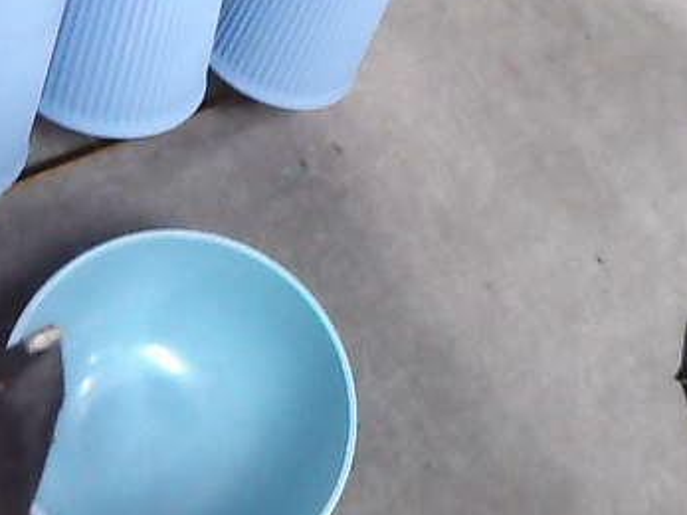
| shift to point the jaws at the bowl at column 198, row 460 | 66 millimetres left, 157 millimetres down |
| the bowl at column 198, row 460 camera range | 331 millimetres |
